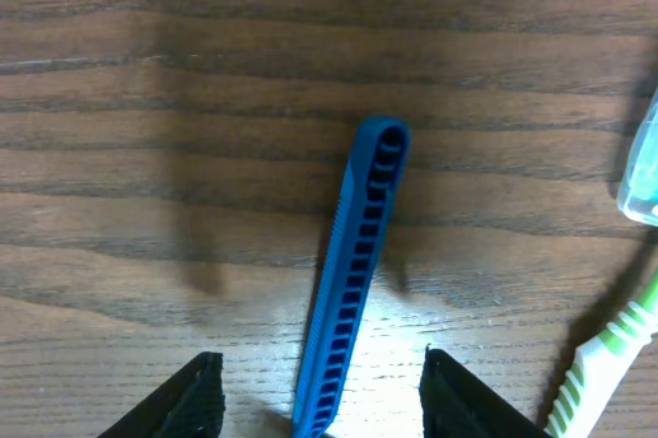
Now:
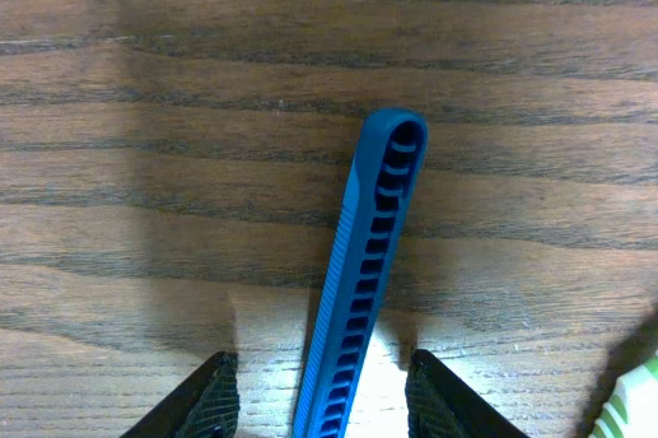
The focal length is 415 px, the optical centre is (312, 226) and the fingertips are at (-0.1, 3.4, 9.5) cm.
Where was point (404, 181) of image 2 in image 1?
[391, 176]
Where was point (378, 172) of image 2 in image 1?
[369, 168]
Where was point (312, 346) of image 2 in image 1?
[313, 318]
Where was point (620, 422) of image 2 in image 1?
[578, 387]
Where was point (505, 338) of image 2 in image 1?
[480, 313]
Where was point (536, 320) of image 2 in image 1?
[506, 298]
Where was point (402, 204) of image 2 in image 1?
[390, 195]
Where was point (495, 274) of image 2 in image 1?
[470, 257]
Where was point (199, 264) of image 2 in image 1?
[216, 248]
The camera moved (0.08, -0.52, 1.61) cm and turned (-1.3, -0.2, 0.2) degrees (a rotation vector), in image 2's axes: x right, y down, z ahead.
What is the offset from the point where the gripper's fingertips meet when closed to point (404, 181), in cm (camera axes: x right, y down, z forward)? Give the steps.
Same point in image 1: (391, 176)
Lens distortion: small
Without the rotation = (391, 176) rotated by (1.3, 0.2, -0.2) degrees = (393, 166)
Parallax in y = 166 - 181 = -15 px
Pixels from centre = 166 - 226 = -60 px
Depth = (focal length · move down - pixels from centre · move ahead) / parallax = (415 · (-0.52) - (-60) · 1.61) / (-15) = (-215.8 - (-96.6)) / (-15) = -119.2 / (-15) = 7.9 cm
Right of the camera = (x - centre x) · depth / focal length = (404 - 312) · 7.9 / 415 = 1.8 cm
Down from the camera = (y - centre y) · depth / focal length = (181 - 226) · 7.9 / 415 = -0.9 cm
Offset = (right, down, depth) - fingertips = (1.8, -0.9, 7.9) - (-0.1, 3.4, 9.5) = (1.9, -4.3, -1.6) cm
Would the fingertips close on that exact spot? no
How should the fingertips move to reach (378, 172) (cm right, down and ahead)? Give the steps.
Same point in image 1: (369, 168)
Lens distortion: small
Without the rotation = (369, 168) rotated by (1.3, 0.2, -0.2) degrees = (370, 158)
Parallax in y = 158 - 172 = -14 px
Pixels from centre = 158 - 226 = -68 px
Depth = (focal length · move down - pixels from centre · move ahead) / parallax = (415 · (-0.52) - (-68) · 1.61) / (-14) = (-215.8 - (-109.48)) / (-14) = -106.32 / (-14) = 7.6 cm
Right of the camera = (x - centre x) · depth / focal length = (378 - 312) · 7.6 / 415 = 1.2 cm
Down from the camera = (y - centre y) · depth / focal length = (172 - 226) · 7.6 / 415 = -1.0 cm
Offset = (right, down, depth) - fingertips = (1.2, -1.0, 7.6) - (-0.1, 3.4, 9.5) = (1.3, -4.4, -1.9) cm
Would the fingertips close on that exact spot? no
